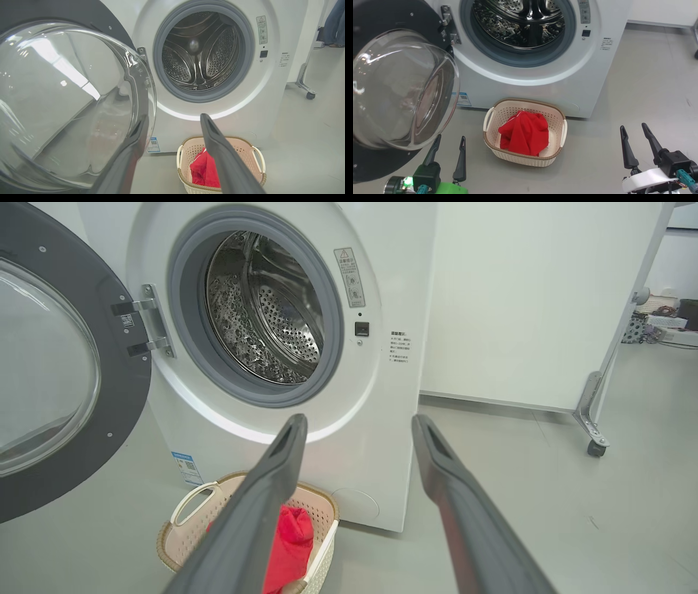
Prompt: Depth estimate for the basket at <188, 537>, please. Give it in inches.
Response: About 19.9 inches

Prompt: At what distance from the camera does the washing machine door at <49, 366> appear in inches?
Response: About 14.6 inches

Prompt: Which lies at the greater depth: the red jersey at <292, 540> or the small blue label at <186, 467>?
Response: The small blue label

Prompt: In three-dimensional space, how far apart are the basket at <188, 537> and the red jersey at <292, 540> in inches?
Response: About 7.8 inches

